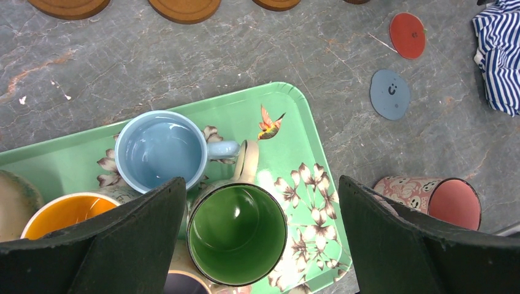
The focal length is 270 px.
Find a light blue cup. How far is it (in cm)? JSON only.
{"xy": [163, 149], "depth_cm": 34.9}
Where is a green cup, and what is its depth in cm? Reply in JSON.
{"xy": [237, 225], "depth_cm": 36.1}
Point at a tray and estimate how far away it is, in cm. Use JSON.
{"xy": [67, 165], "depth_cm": 32.4}
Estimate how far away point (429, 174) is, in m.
0.47
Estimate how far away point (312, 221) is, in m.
0.40
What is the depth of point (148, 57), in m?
0.36
